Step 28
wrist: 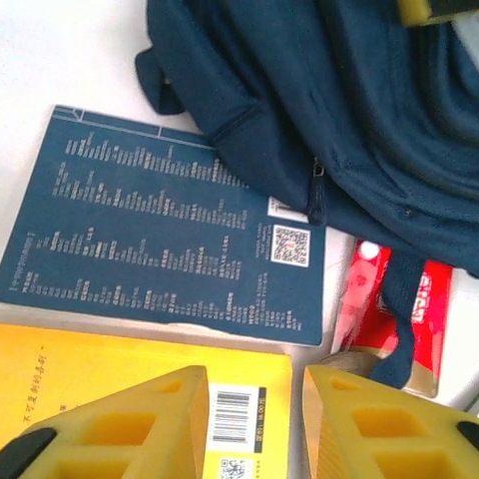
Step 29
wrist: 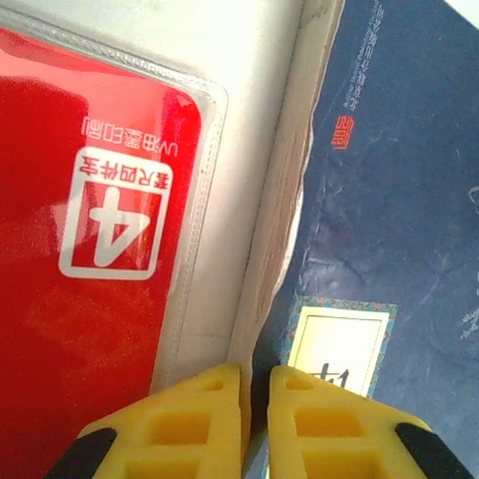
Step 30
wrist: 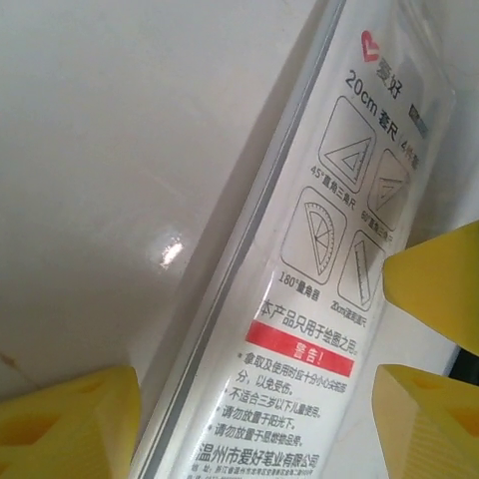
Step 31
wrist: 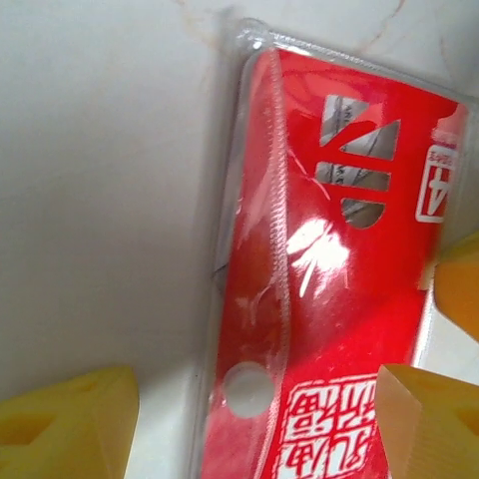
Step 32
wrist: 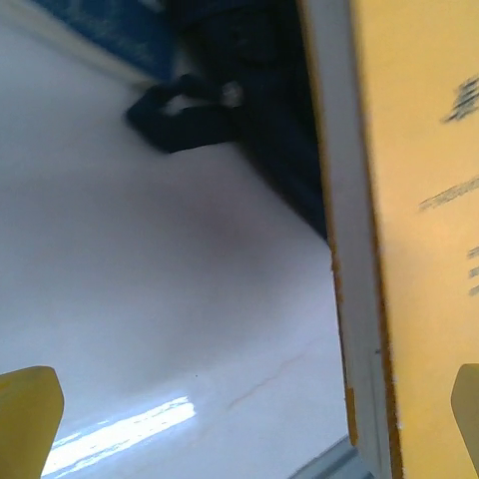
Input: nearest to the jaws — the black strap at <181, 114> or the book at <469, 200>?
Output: The book
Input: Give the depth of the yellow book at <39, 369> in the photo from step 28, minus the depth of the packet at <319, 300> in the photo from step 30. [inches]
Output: 2.8 in
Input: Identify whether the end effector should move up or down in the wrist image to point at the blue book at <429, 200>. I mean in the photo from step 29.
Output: Up
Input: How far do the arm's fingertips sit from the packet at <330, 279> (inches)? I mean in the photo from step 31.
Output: About 1.3 in
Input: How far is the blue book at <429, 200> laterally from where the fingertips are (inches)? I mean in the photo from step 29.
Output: Right by 1.8 in
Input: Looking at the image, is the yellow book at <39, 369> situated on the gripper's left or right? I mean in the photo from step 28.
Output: Left
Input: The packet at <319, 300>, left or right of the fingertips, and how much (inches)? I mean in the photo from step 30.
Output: Right by 0.8 in
